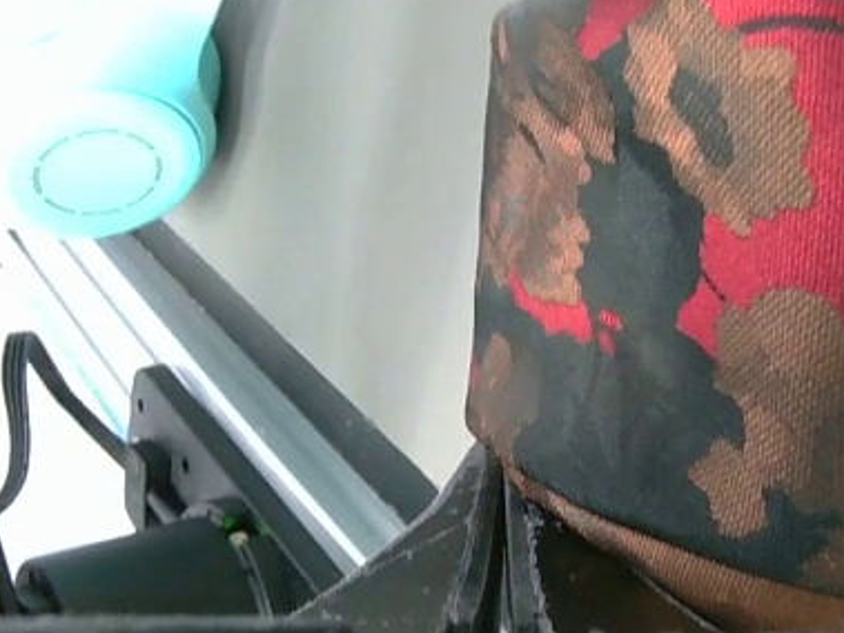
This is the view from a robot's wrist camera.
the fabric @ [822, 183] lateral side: Right.
